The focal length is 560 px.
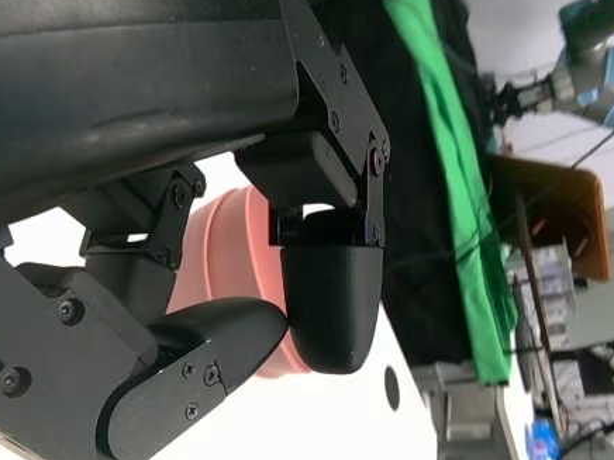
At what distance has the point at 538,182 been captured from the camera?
3.784ft

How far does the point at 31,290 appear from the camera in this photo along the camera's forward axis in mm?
75

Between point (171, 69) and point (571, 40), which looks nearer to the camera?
point (171, 69)

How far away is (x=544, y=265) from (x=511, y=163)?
0.304m

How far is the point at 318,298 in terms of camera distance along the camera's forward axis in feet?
0.445

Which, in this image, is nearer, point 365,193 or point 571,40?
point 365,193

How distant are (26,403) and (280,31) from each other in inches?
2.69

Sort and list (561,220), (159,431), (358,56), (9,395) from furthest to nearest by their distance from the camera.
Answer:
1. (561,220)
2. (358,56)
3. (159,431)
4. (9,395)

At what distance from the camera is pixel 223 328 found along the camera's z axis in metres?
0.114

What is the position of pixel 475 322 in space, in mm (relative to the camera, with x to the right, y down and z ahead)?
(316, 175, 1040)

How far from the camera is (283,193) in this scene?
0.134 meters

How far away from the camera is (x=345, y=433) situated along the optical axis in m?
0.543

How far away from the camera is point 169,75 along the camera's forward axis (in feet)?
0.243

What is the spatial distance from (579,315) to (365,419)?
3.548 ft

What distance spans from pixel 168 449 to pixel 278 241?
0.218 m

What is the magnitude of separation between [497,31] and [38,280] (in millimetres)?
1829

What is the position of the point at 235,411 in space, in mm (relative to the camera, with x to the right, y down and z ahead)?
(-49, 126, 381)

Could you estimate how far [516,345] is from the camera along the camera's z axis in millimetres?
1297

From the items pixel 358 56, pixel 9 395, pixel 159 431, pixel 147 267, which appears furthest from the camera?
pixel 358 56

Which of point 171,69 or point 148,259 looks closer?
point 171,69

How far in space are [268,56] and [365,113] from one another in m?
0.051

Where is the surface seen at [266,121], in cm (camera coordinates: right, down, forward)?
(-0.7, -1.8, 9.3)

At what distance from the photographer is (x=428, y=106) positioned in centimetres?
87.2
